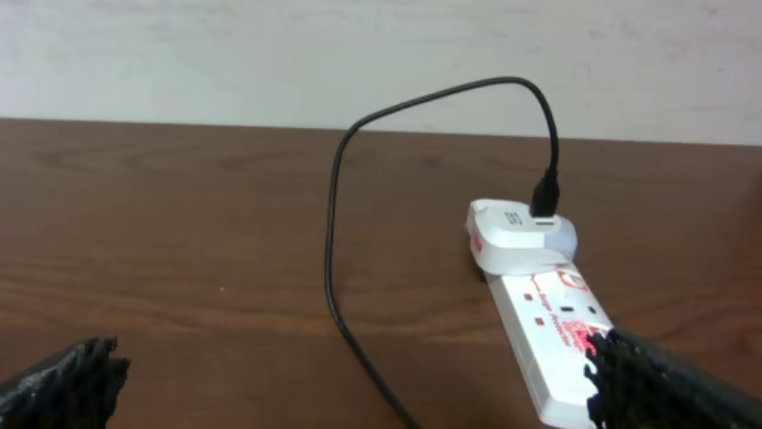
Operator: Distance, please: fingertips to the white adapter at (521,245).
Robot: 10.6 inches
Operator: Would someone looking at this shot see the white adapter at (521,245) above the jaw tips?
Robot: yes
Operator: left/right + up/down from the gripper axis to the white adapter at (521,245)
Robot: 4.8 inches right, 3.7 inches down
